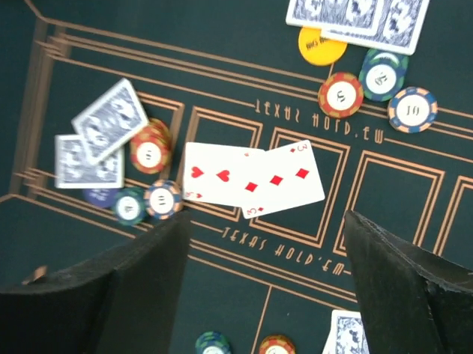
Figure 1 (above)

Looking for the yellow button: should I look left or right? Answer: Right
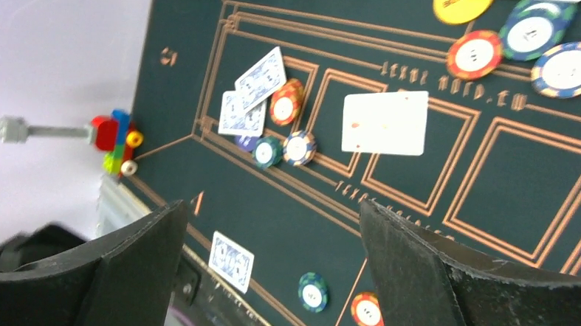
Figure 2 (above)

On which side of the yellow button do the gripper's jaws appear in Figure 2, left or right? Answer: Left
